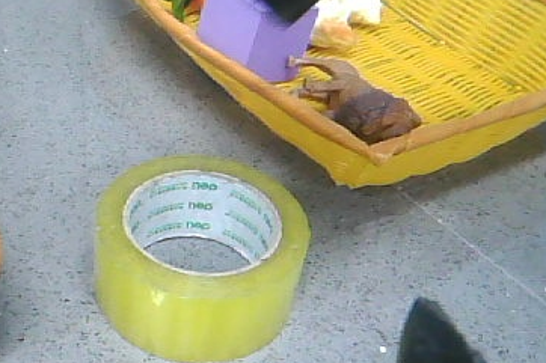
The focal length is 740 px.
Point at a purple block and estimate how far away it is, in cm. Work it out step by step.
Location: (240, 24)
Endpoints: (204, 6), (305, 50)
Span in pixels = sqrt((305 - 204)**2 + (50 - 6)**2) = 110 px
Physical span ~ 8.1 cm
Distance from the camera = focal length * physical span / span in pixels = 740 * 8.1 / 110 = 54.5 cm
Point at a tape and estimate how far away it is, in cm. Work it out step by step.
Location: (180, 314)
Endpoints: (95, 244), (300, 274)
Span in pixels = sqrt((300 - 95)**2 + (274 - 244)**2) = 207 px
Physical span ~ 10.1 cm
Distance from the camera = focal length * physical span / span in pixels = 740 * 10.1 / 207 = 36.1 cm
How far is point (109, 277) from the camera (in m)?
0.361
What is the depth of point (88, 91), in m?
0.546
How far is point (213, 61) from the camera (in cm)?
48.0
